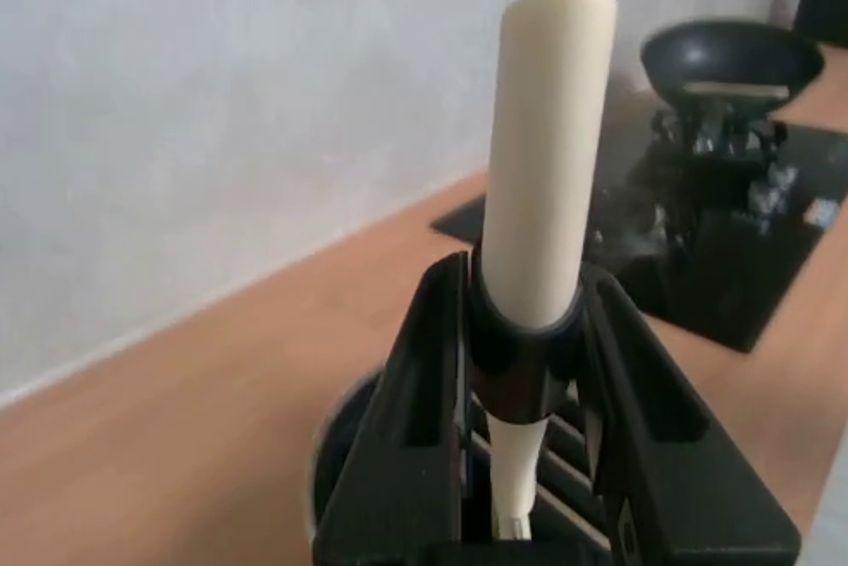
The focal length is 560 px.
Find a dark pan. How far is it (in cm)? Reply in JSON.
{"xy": [730, 64], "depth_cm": 97.2}
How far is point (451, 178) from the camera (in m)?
0.869
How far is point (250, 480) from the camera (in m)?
0.406
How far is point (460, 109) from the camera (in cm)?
82.7
